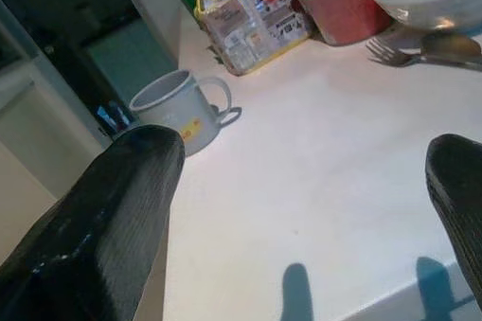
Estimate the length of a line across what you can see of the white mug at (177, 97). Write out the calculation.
Real size ≈ 10.1 cm
Endpoints: (155, 80), (219, 129)
Size in the image = √((219 - 155)² + (129 - 80)²) = 81 px
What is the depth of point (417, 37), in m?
0.432
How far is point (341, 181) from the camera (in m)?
0.297
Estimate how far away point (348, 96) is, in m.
0.398
